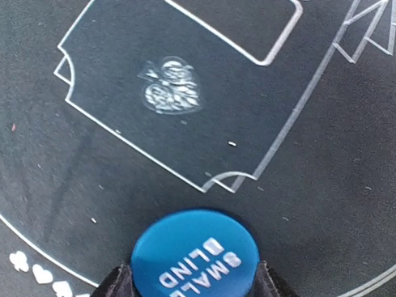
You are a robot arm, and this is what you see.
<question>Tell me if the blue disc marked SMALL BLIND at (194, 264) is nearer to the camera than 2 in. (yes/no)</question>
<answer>no</answer>
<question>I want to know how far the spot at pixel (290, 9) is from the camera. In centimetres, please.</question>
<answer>9.6 cm</answer>
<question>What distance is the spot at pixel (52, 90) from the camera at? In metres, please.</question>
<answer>0.088 m</answer>
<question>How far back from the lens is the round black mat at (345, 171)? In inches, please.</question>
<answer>4.2 in</answer>
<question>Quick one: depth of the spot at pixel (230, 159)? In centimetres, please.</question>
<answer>9.9 cm</answer>
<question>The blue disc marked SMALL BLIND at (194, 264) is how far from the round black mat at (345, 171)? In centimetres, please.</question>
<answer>7.3 cm</answer>
